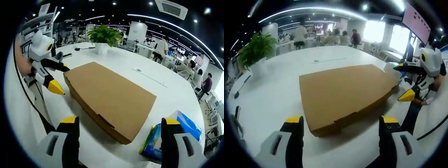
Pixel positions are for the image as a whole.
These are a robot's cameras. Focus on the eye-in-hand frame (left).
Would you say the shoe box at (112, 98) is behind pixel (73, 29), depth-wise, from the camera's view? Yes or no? no
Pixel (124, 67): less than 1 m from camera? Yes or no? yes
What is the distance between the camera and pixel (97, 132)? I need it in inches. About 6.9 in from the camera.
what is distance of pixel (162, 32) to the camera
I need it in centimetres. Its depth is about 359.3 cm.
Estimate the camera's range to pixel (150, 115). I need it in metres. It's roughly 0.251 m from the lens.
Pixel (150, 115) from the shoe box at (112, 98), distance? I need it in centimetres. My estimate is 18.4 cm.
